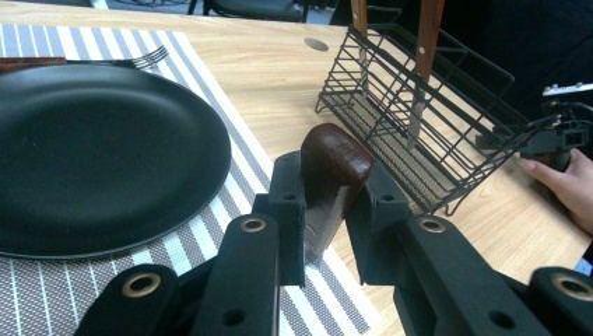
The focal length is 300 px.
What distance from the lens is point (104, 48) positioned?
14.42 inches

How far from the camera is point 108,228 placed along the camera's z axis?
21.0cm

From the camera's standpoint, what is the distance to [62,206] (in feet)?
0.710

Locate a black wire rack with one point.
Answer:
(420, 119)

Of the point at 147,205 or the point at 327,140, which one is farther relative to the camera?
the point at 147,205

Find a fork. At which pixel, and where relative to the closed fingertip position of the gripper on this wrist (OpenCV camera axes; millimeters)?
[139, 59], offset (-201, -140, 253)

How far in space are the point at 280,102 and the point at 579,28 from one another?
1.204 m

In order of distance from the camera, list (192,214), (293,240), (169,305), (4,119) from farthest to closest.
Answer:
(4,119) > (192,214) > (293,240) > (169,305)

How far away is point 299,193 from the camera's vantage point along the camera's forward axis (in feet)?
0.265

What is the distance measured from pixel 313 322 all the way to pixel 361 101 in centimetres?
33.6

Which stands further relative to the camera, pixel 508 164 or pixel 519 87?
pixel 519 87

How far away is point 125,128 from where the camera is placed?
0.281 metres

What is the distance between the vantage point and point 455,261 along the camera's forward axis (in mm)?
60

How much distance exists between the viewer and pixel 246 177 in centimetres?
30.0

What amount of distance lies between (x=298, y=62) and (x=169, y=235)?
365mm

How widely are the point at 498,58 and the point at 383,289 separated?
1.324 metres

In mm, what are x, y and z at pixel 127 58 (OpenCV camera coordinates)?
(-206, -135, 369)

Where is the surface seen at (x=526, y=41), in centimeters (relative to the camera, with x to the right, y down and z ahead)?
(86.5, -47.8, 113.2)

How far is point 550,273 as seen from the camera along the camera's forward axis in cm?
6.0

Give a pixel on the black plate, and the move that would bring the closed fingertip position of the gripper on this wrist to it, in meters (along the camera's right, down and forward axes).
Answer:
(97, 153), offset (-0.179, -0.020, 0.142)

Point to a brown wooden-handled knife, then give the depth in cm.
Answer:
(334, 163), 8.2 cm
